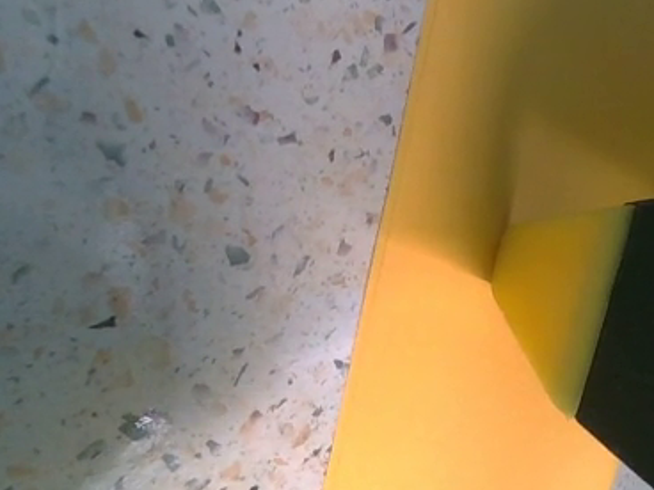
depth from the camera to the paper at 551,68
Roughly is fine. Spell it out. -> fourteen centimetres
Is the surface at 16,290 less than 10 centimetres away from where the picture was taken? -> yes
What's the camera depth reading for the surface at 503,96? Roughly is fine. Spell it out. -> thirteen centimetres
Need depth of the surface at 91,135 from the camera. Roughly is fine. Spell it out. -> eight centimetres
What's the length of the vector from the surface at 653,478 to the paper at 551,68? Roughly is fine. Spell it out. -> eight centimetres
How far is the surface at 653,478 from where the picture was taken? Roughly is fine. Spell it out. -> ten centimetres
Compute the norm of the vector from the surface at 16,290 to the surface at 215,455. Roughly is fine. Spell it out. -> four centimetres
